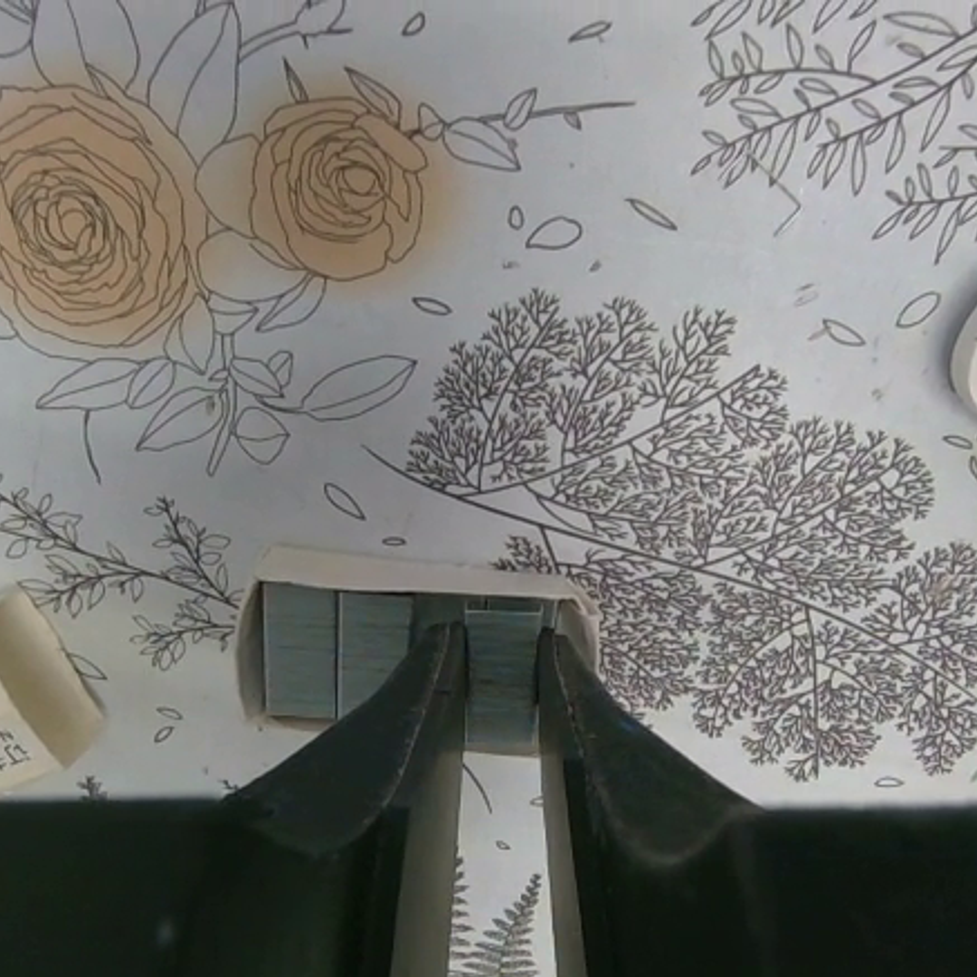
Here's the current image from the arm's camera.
How wide is the grey staple block at column 300, row 615 from the gripper's point of view (mm)?
Looks like 14 mm.

From the image, estimate how long the grey staple block at column 300, row 615 really is. Give it in mm.
I make the grey staple block at column 300, row 615 about 24 mm.

what depth is the grey staple block at column 300, row 615 at
Give it in mm.
It's roughly 155 mm from the lens.

